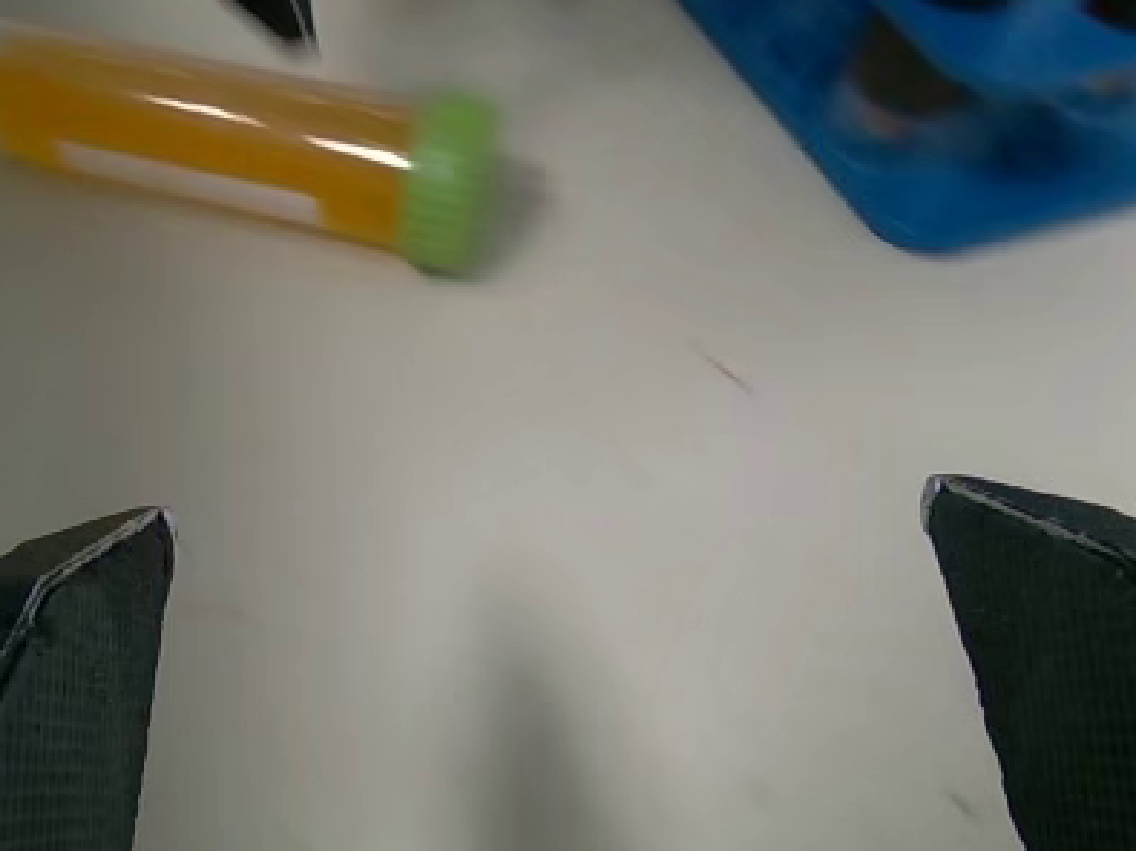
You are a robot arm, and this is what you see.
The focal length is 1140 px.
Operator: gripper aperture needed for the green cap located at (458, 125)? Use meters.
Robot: Just about 0.016 m.
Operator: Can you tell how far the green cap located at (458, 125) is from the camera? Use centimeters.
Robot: Somewhere near 21.2 cm.
